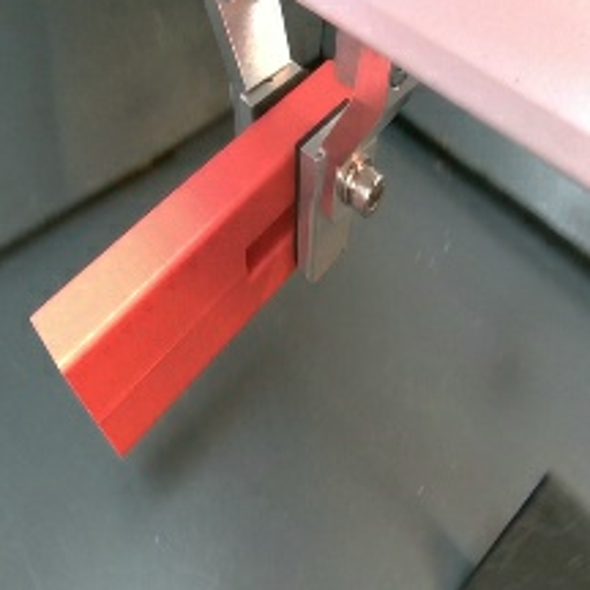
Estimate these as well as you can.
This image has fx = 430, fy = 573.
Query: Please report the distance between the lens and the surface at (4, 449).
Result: I'd say 0.153 m.
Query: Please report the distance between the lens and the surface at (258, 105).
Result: I'd say 0.128 m.
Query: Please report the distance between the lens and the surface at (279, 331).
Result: I'd say 0.190 m.
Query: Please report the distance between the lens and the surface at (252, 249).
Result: I'd say 0.131 m.
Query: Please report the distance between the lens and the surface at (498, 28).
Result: I'd say 0.064 m.
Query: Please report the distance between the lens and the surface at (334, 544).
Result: I'd say 0.149 m.
